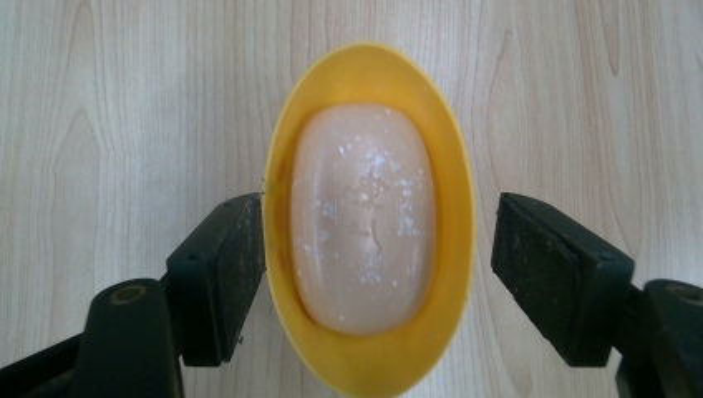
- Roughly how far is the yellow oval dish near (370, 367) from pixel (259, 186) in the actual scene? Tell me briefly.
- I'd say 4.0 in.
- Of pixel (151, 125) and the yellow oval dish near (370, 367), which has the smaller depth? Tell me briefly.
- Closer: the yellow oval dish near (370, 367)
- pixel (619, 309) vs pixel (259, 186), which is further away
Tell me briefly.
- Pixel (259, 186) is the farther one.
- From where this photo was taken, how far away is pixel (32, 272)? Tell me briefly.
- Close to 7.0 in.
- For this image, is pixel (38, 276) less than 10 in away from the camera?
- yes
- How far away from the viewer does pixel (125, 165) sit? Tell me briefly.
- Estimated at 7.2 in.
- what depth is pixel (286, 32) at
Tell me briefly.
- Its depth is about 7.6 in.
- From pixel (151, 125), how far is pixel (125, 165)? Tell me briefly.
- It comes to 1.0 in.
